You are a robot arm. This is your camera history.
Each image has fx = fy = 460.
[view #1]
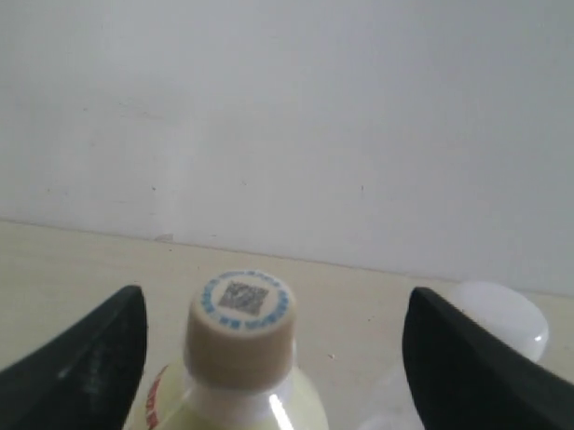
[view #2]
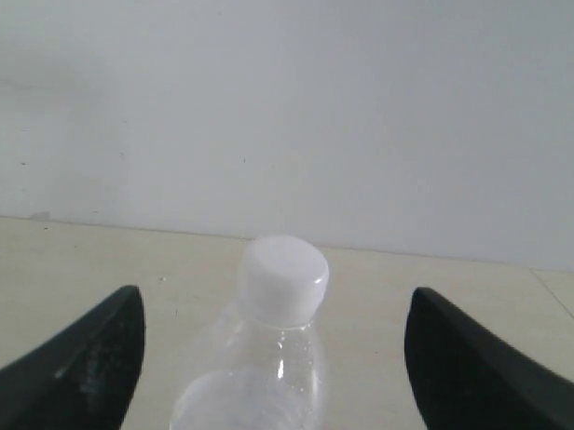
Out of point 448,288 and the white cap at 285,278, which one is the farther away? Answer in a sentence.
Between point 448,288 and the white cap at 285,278, the object deeper in the scene is point 448,288.
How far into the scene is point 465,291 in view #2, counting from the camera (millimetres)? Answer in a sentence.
Along the camera's viewing axis, point 465,291 in view #2 is 534 mm out.
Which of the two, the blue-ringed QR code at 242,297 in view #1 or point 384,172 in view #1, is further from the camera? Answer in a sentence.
For the blue-ringed QR code at 242,297 in view #1 versus point 384,172 in view #1, the deeper object is point 384,172 in view #1.
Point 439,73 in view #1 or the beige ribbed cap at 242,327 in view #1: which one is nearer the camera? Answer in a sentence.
Comparing how far point 439,73 in view #1 and the beige ribbed cap at 242,327 in view #1 are from the camera, the nearer is the beige ribbed cap at 242,327 in view #1.
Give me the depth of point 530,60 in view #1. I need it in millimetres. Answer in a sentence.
In camera coordinates, point 530,60 in view #1 has a depth of 407 mm.
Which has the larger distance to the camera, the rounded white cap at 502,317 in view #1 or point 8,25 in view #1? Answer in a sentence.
From the camera's viewpoint, the farther of the rounded white cap at 502,317 in view #1 and point 8,25 in view #1 is point 8,25 in view #1.
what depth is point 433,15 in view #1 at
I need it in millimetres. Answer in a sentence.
The camera depth at point 433,15 in view #1 is 393 mm.
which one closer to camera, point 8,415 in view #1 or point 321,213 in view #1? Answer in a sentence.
Between point 8,415 in view #1 and point 321,213 in view #1, the one more in the foreground is point 8,415 in view #1.
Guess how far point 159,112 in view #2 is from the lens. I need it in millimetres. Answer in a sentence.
Point 159,112 in view #2 lies at roughly 449 mm from the camera.
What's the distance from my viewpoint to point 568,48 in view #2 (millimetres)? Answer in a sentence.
The depth of point 568,48 in view #2 is 448 mm.
